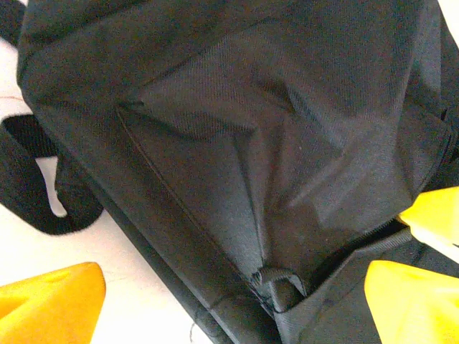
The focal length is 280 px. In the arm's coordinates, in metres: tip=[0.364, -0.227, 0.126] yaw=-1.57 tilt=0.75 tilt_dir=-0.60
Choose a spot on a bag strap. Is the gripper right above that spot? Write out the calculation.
Bag strap: pixel (35, 193)
Spot straight below the gripper: (181, 254)
Error right in the picture ≈ -0.070 m
Error up in the picture ≈ 0.032 m
Picture right, in the arm's axes = (cos(yaw), sin(yaw)) = (cos(-1.57), sin(-1.57)) = (0.001, -1.000)
Picture up, in the arm's axes = (-sin(yaw), cos(yaw)) = (1.000, 0.001)
Move = error right × picture right + error up × picture up = -0.070 × (0.001, -1.000) + 0.032 × (1.000, 0.001) = (0.032, 0.070) m
Goal = tip + move = (0.364, -0.227) + (0.032, 0.070) = (0.396, -0.157) m
Length of the move = √(0.032² + 0.070²) = 0.077 m
Lined up (within 0.02 m)? 0.077 ≥ 0.02, so no
